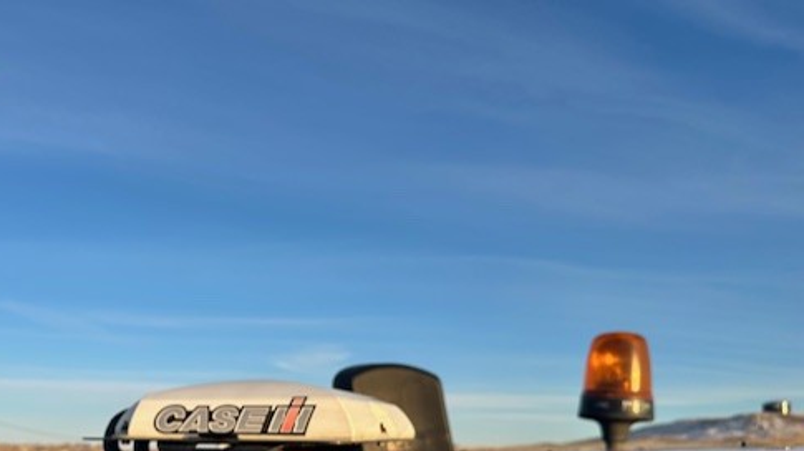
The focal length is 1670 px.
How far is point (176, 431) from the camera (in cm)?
206.5
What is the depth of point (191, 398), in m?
2.08
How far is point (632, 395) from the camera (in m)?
2.80
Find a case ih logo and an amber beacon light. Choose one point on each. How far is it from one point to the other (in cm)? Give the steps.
Case ih logo: pixel (236, 418), depth ≈ 204.4 cm
Amber beacon light: pixel (617, 385), depth ≈ 280.7 cm
Difference in the image plane ≈ 62.4 cm
Depth difference = 280.7 - 204.4 = 76.3 cm
Straight-line distance = √(difference in the image plane² + depth difference²) = √(62.4² + 76.3²) = 98.6 cm
